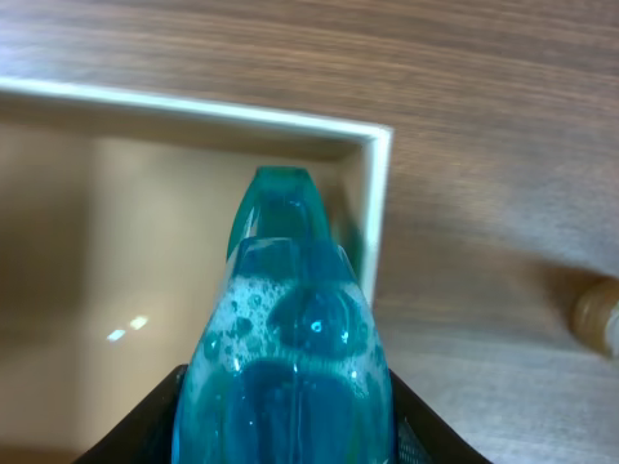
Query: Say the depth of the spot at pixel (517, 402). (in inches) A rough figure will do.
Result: 10 inches
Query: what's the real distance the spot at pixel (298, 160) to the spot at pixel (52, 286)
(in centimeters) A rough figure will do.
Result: 15 centimeters
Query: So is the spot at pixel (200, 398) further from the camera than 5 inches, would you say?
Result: no
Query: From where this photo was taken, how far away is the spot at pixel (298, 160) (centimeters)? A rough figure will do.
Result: 23 centimeters
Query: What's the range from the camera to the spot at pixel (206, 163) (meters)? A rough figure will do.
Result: 0.23 meters
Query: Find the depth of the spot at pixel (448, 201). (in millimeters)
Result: 242 millimeters
